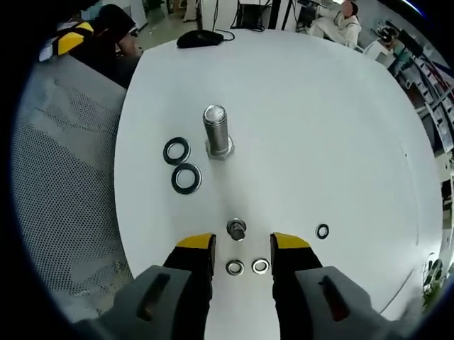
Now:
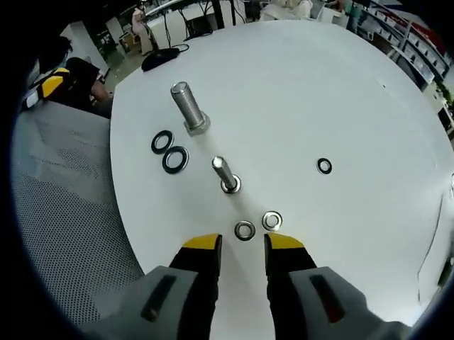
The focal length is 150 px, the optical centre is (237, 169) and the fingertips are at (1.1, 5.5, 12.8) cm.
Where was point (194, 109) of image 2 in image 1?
[222, 138]
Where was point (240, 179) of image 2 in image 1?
[246, 225]
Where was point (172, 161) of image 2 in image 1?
[183, 180]
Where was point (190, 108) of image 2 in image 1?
[219, 138]
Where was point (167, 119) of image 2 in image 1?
[186, 123]
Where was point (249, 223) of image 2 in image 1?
[240, 264]
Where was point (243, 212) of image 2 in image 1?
[239, 253]
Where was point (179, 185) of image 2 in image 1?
[184, 208]
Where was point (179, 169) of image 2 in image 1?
[187, 192]
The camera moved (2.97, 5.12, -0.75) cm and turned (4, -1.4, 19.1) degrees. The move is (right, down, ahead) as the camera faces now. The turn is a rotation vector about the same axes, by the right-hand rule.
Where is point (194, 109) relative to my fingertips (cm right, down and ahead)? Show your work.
In image 1: (222, 138)
Lens distortion: too large to triangulate
Depth ~ 14.5 cm
Right of the camera ~ -4.6 cm
Down from the camera ~ -6.4 cm
From the fingertips = (right, down, depth) - fingertips = (-4.6, -6.4, 14.5) - (1.1, 5.5, 12.8) = (-5.7, -11.9, 1.7) cm
Would closing now pinch that exact spot? no
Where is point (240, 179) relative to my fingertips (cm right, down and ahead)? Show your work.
In image 1: (246, 225)
Lens distortion: small
Without the rotation = (246, 225) rotated by (-4, 1.4, -19.1) degrees = (270, 230)
Shift in y = 230 - 179 = 51 px
Pixels from centre = 230 - 169 = 61 px
Depth = (focal length * move down - pixels from centre * move ahead) / shift = (150 * 5.12 - 61 * (-0.75)) / 51 = (768 - (-45.75)) / 51 = 813.75 / 51 = 16.0 cm
Right of the camera = (x - centre x) * depth / focal length = (240 - 237) * 16.0 / 150 = 0.3 cm
Down from the camera = (y - centre y) * depth / focal length = (179 - 169) * 16.0 / 150 = 1.1 cm
From the fingertips = (right, down, depth) - fingertips = (0.3, 1.1, 16.0) - (1.1, 5.5, 12.8) = (-0.8, -4.4, 3.2) cm
Would closing now pinch that exact spot? no
